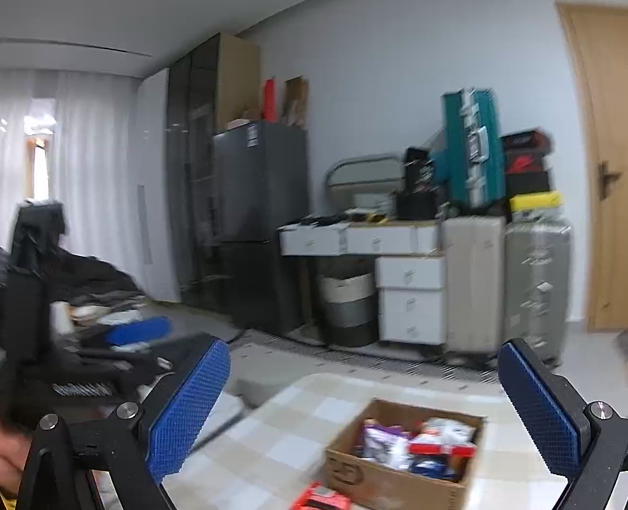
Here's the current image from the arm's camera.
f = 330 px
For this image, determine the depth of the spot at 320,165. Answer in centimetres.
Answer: 269.6 centimetres
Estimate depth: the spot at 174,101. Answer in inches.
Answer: 118.9 inches
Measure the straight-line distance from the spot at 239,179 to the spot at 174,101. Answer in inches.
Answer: 58.3 inches
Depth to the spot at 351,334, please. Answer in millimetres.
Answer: 2182 millimetres
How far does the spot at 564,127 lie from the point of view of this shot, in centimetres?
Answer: 162.6 centimetres
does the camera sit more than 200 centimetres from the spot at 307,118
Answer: Yes
